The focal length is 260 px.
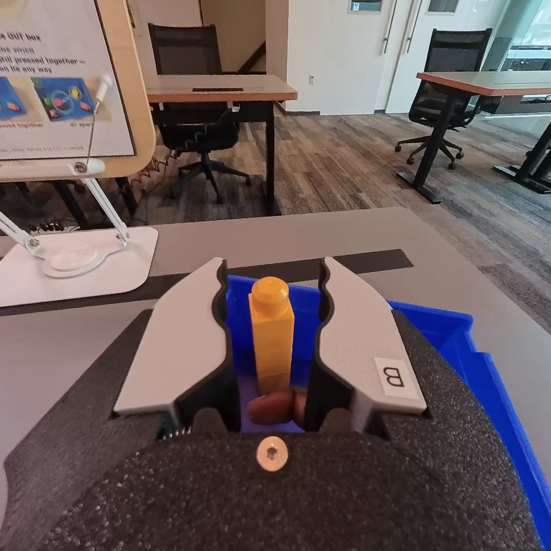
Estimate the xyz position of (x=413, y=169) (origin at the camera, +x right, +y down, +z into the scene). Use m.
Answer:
(1.366, -1.043, 2.522)

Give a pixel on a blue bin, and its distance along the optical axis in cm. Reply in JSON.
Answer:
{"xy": [434, 321], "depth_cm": 21.8}

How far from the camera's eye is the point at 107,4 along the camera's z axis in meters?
0.23

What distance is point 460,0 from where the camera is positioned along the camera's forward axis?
3.48 meters

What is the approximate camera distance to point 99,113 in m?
0.27

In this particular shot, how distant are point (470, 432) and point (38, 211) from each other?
8.418ft

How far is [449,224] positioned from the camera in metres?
1.81

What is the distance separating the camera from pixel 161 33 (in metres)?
1.72

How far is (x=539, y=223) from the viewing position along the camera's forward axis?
1831 millimetres

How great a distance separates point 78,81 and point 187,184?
7.020 ft

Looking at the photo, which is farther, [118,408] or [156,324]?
[156,324]

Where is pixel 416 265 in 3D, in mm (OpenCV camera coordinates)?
(229, -15, 413)

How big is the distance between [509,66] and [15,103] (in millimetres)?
5994

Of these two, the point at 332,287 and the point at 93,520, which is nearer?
the point at 93,520

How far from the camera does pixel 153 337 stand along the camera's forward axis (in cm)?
8.0

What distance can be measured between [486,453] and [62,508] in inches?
3.27

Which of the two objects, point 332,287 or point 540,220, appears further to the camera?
point 540,220

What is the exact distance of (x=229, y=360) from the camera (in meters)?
0.07
